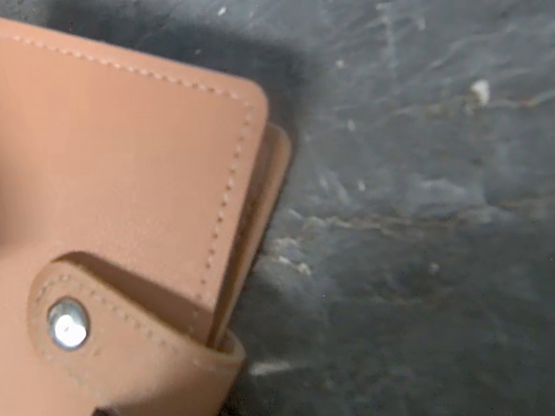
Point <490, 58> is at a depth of 84 mm.
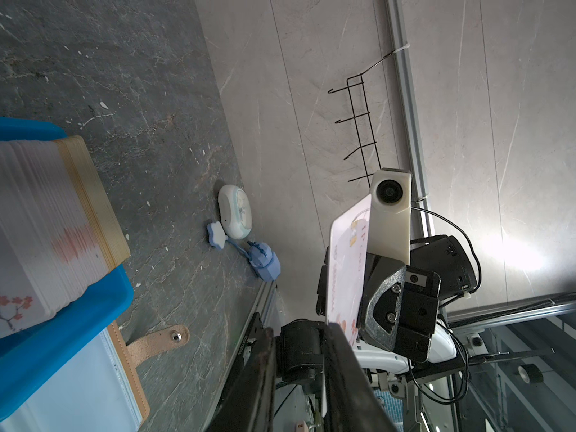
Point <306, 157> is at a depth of 675 mm.
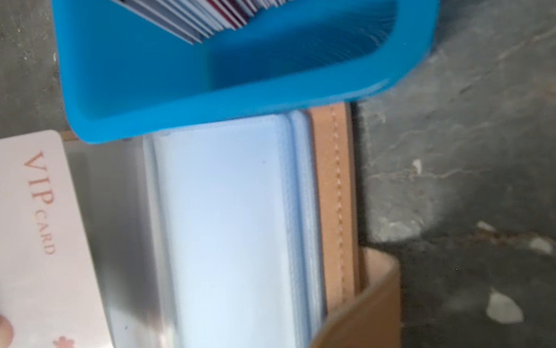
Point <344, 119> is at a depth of 91 mm.
